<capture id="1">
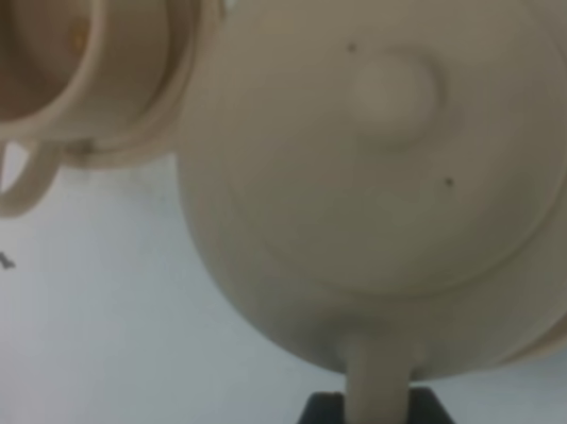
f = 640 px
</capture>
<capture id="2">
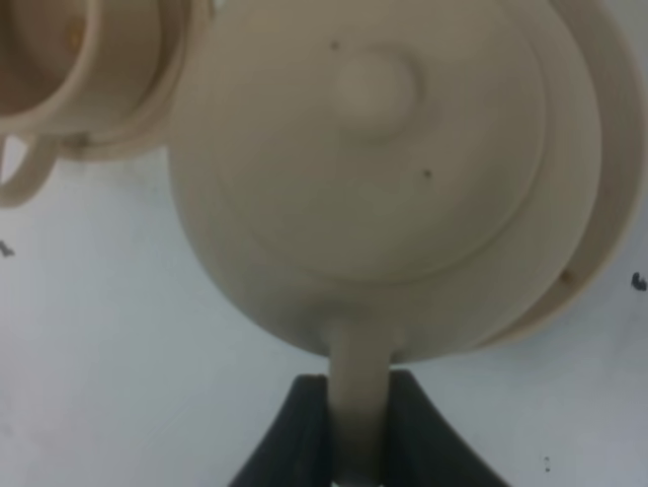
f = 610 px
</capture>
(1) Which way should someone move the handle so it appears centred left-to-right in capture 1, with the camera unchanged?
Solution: right
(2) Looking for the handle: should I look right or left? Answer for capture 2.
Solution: left
